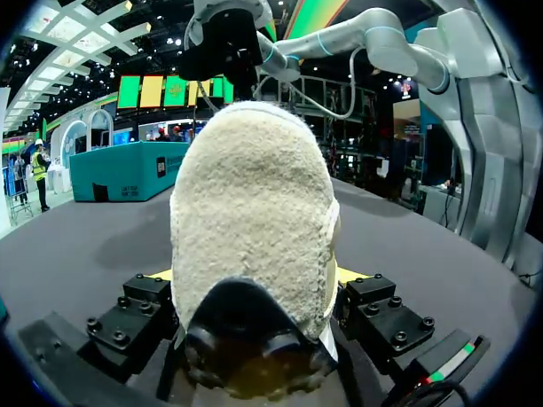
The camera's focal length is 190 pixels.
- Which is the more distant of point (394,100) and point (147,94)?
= point (147,94)
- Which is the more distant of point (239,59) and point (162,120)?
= point (162,120)
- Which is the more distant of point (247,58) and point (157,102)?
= point (157,102)
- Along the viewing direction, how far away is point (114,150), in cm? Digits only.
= 32
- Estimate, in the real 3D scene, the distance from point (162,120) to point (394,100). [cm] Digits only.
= 526
